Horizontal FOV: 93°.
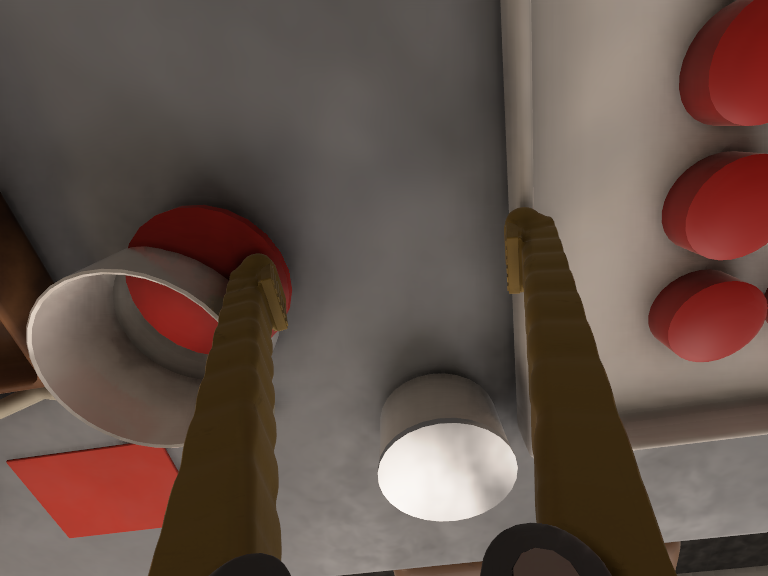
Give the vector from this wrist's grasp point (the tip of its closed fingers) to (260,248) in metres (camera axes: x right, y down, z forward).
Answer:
(-0.083, -0.008, 0.001)

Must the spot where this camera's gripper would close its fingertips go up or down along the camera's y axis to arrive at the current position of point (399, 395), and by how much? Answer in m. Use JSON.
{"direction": "down", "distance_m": 0.107}

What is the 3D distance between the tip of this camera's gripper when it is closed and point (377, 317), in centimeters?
7.1

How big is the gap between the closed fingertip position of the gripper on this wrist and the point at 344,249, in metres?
0.05

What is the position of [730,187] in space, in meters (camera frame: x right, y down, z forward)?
(0.206, -0.060, 0.217)

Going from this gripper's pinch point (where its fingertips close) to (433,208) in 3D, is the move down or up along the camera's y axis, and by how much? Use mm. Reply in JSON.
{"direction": "up", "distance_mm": 38}

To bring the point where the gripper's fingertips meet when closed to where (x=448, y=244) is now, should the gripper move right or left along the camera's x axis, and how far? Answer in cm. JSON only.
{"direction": "right", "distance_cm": 4.3}

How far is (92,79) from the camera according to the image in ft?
0.73

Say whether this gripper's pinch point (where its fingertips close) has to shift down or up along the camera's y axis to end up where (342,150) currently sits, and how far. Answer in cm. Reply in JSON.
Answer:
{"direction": "up", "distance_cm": 7.3}

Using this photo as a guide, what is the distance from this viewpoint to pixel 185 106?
230 mm

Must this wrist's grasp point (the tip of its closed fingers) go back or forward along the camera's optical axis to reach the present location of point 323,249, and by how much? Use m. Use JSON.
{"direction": "forward", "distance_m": 0.035}

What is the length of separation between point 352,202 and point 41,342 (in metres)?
0.21

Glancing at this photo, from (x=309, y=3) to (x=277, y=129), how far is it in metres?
0.07

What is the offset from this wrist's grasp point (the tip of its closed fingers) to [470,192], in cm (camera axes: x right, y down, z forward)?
(5.5, -4.8, 1.7)

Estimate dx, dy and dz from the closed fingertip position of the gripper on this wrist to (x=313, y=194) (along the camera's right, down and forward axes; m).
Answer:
(-0.053, -0.047, 0.018)

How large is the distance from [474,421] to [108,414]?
0.832 ft

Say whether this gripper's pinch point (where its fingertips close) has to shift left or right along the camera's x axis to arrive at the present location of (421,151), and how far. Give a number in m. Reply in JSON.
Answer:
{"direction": "right", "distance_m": 0.021}

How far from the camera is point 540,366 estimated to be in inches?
3.81

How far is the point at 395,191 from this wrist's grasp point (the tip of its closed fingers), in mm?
52

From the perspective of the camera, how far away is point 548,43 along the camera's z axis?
0.21 metres
